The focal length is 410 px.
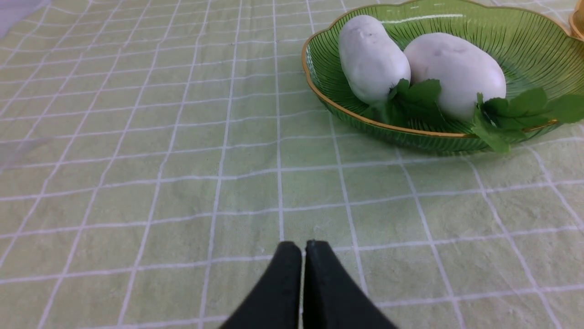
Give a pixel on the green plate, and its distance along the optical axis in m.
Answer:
(515, 46), 0.405 m

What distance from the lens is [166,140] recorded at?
1.194ft

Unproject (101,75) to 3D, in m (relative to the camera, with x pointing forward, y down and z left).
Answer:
(0.466, -0.106, 0.216)

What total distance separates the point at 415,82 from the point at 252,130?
0.15 meters

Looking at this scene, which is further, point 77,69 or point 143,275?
point 77,69

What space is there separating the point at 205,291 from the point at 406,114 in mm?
207

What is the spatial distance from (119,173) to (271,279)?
28.0cm

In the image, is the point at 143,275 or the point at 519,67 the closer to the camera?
the point at 143,275

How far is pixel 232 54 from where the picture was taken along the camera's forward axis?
1.574 feet

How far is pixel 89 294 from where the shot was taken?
0.25m

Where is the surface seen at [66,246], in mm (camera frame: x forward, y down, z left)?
(282, 52, 155)

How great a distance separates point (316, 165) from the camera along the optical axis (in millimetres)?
322

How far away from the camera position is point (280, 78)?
0.43 metres

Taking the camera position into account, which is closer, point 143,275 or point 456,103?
point 143,275

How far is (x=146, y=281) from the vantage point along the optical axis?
0.26 m

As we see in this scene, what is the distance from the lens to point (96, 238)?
0.937 ft

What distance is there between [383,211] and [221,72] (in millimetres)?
256

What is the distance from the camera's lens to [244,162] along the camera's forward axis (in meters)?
0.33
